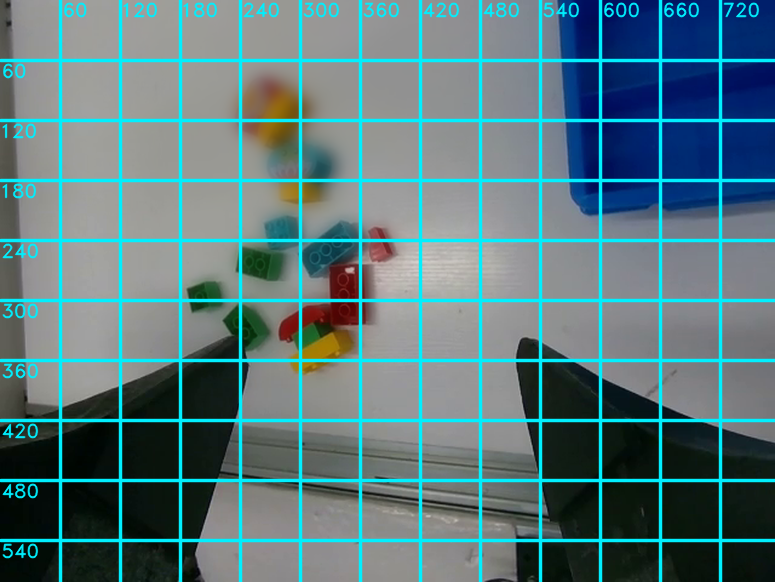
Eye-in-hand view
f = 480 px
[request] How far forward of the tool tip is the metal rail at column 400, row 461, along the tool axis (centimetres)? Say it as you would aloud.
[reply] ten centimetres
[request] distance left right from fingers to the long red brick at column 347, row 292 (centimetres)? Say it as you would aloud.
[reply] left: five centimetres
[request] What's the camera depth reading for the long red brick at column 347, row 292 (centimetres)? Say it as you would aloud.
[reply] forty-nine centimetres
